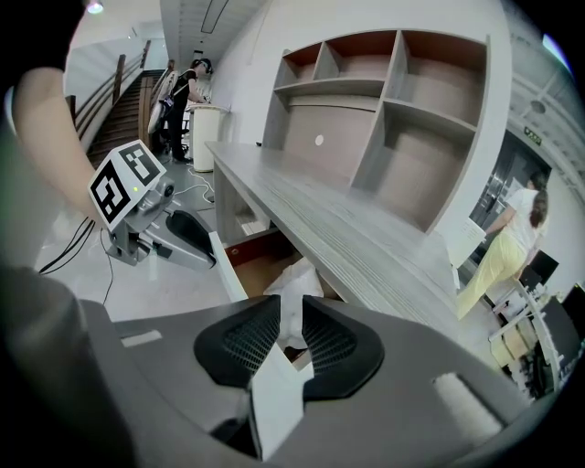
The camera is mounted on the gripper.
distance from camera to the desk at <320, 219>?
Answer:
6.8 inches
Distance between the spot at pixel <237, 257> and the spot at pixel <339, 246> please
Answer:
6.8 inches
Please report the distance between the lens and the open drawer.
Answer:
9.8 inches
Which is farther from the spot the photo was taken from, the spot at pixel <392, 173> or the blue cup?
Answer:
This photo doesn't show any blue cup.
